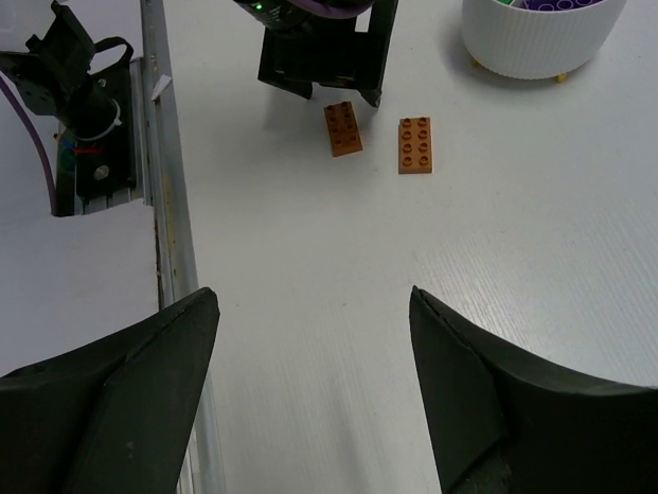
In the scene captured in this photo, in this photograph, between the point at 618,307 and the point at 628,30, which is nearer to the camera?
the point at 618,307

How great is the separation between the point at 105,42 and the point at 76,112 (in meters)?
0.149

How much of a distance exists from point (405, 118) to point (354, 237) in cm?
15.0

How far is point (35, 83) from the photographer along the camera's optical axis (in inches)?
16.00

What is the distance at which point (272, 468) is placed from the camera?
332 mm

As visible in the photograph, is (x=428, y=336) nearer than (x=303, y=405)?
Yes

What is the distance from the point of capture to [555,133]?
409 mm

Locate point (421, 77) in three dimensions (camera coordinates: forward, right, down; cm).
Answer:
(46.9, 10.4, -19.1)

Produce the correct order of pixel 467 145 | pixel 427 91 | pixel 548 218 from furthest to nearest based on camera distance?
pixel 427 91
pixel 467 145
pixel 548 218

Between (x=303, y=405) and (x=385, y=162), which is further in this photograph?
(x=385, y=162)

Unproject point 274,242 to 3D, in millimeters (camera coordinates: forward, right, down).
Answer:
(418, -54, -5)

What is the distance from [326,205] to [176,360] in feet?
1.066

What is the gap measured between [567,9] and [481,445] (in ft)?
1.394

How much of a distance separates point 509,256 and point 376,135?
18.7 cm

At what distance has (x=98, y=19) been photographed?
62.6cm

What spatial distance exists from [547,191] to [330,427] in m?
0.289

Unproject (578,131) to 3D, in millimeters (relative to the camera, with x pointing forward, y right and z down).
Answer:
(405, 245, -113)

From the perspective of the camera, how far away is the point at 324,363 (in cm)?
35.9

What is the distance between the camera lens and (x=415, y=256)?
15.11 inches

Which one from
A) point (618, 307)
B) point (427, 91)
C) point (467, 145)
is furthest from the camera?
point (427, 91)

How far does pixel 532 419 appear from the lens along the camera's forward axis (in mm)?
60

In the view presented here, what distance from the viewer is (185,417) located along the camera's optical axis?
11.7 cm

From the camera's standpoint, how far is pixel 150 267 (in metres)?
0.429
